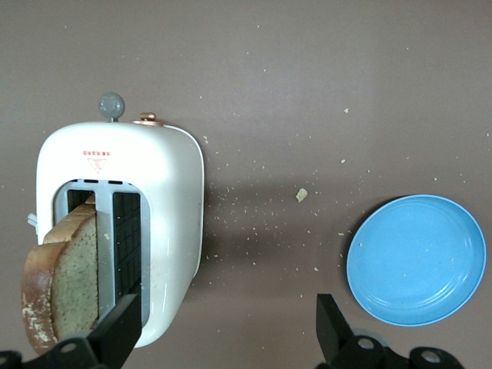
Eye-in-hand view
**Question:** Needed: the hand-frame displacement taking the fingertips to the small red warning triangle seen at column 97, row 161. Give it in centimeters. Answer in a sentence.
**Answer:** For the tool tip to get to the small red warning triangle seen at column 97, row 161, move it 12.1 centimetres left, 7.6 centimetres up and 10.0 centimetres forward.

**Question:** Quick one: lateral offset from the jaws to the grey knob seen at column 111, row 104, in centimeters? Answer in a sentence.
**Answer:** The lateral move that lines the hand up with the grey knob seen at column 111, row 104 is 11.4 centimetres left.

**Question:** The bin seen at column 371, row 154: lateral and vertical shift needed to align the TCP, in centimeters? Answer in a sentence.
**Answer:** No bin in view, so I can't say.

**Question:** Please give the horizontal and the vertical move that line up the jaws with the copper-coloured knob seen at column 147, row 117. Give it in centimeters. Answer in a sentence.
**Answer:** To face the copper-coloured knob seen at column 147, row 117 head-on, the hand should translate 11.2 centimetres left and 13.0 centimetres up.

